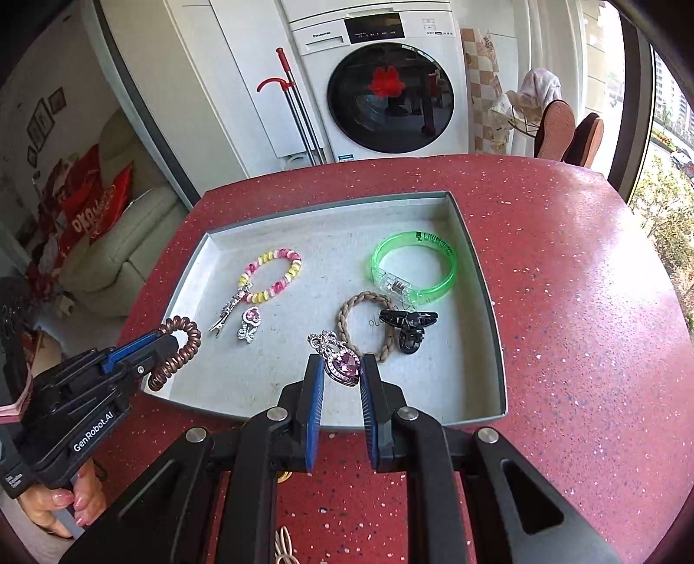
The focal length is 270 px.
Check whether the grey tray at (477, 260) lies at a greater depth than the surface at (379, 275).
nope

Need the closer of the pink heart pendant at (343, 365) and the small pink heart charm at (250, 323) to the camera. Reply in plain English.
Looking at the pink heart pendant at (343, 365) and the small pink heart charm at (250, 323), the camera sits closer to the pink heart pendant.

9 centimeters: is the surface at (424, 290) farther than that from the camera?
yep

